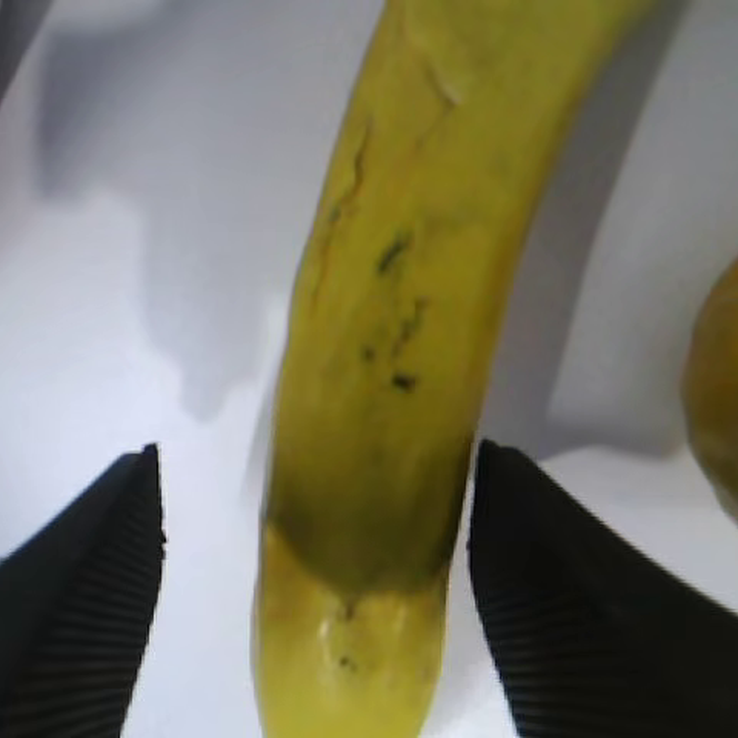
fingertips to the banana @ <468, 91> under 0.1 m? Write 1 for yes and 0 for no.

1

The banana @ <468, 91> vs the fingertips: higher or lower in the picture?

higher

